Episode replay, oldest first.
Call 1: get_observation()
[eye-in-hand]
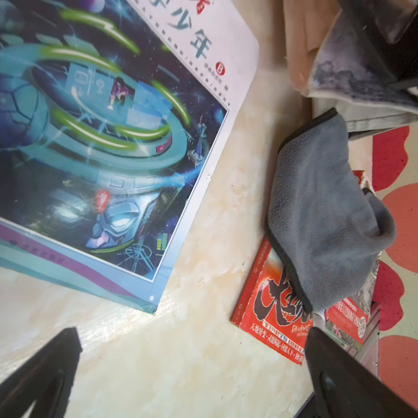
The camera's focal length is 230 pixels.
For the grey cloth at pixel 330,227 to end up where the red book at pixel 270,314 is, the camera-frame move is 0.097 m to the left, 0.089 m down and 0.047 m back.
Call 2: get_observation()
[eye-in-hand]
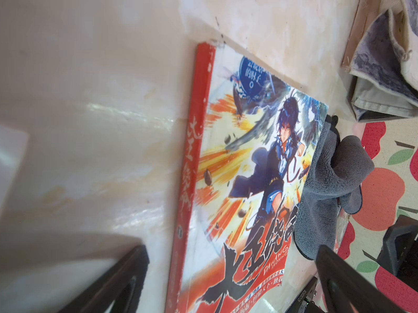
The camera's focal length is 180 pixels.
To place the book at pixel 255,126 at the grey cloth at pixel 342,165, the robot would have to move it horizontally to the right in the image.
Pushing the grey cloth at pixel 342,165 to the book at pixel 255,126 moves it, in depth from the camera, closer
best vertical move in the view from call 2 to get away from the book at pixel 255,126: down
